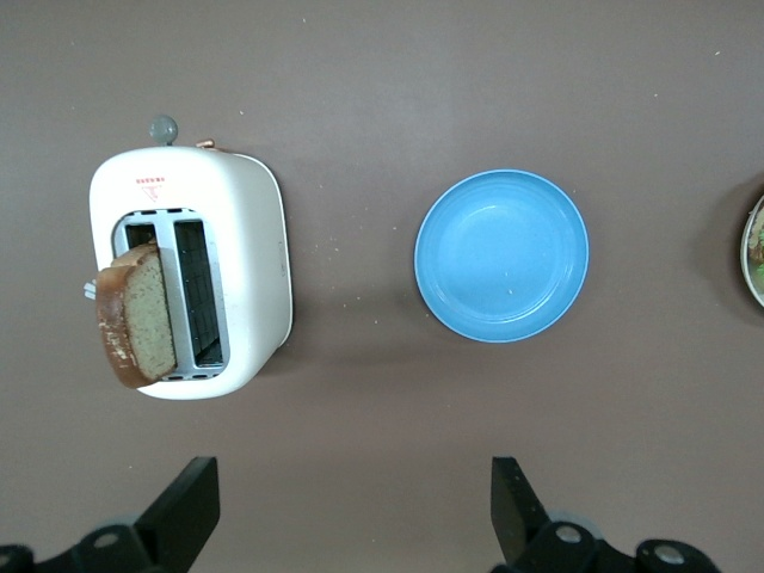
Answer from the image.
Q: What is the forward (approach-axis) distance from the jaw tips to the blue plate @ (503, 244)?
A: ~385 millimetres
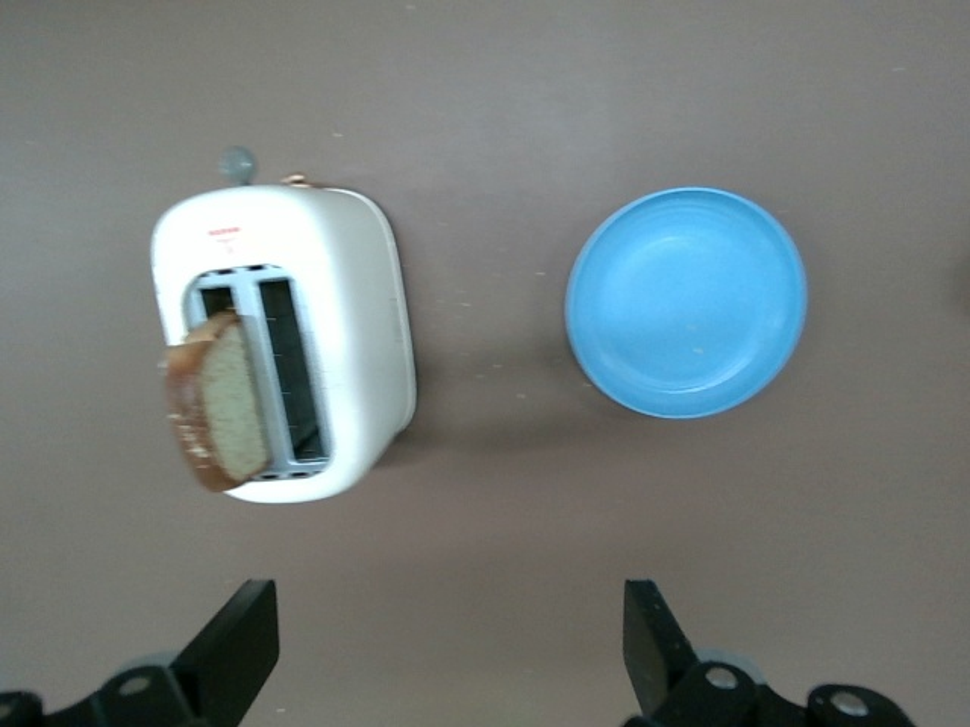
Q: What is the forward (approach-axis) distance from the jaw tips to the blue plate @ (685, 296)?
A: ~361 millimetres
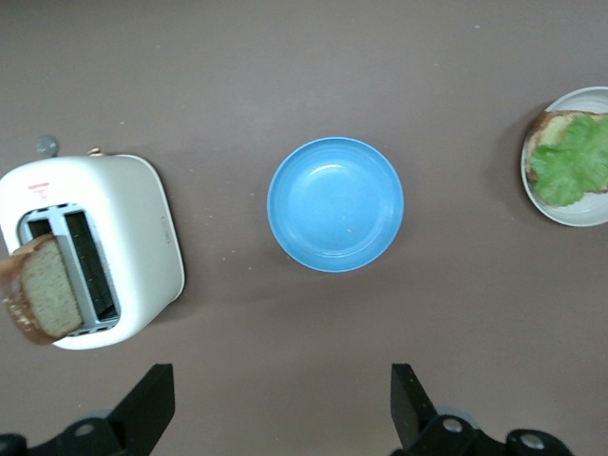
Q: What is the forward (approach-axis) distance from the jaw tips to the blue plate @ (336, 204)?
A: ~400 millimetres
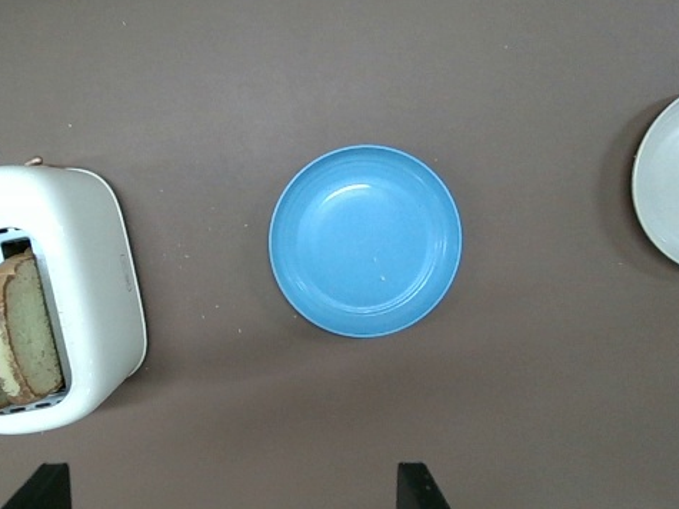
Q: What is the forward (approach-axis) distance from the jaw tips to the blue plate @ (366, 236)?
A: ~430 millimetres
